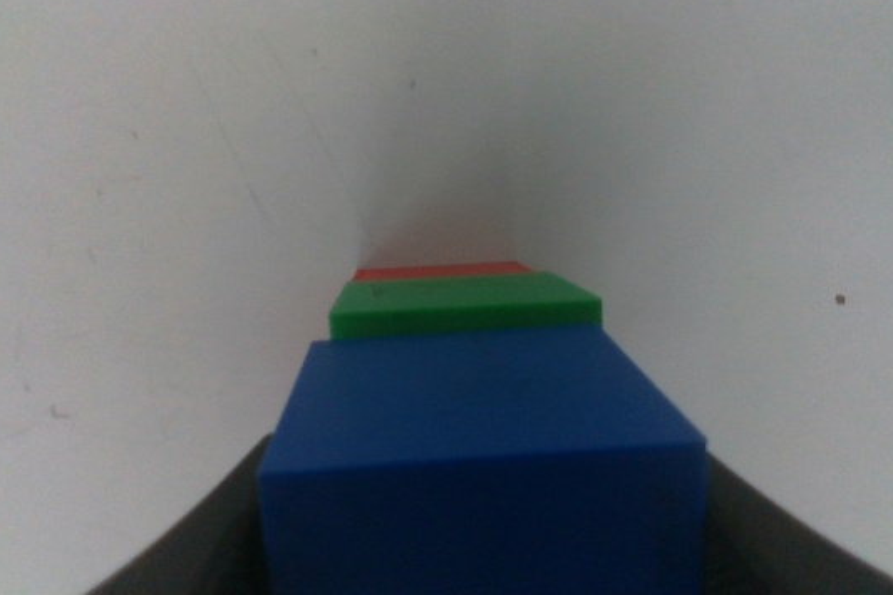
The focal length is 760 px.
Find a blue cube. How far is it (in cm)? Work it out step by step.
Position in the image: (486, 463)
Opposite edges: (262, 463), (704, 458)
Apparent size = √((704 − 262)² + (463 − 458)²) = 442 px
True size ≈ 5.8 cm
Distance from the camera = focal length × true size ÷ apparent size = 760 × 5.8 ÷ 442 = 10.0 cm
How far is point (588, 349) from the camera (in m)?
0.147
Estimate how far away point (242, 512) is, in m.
0.093
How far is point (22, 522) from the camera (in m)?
0.237
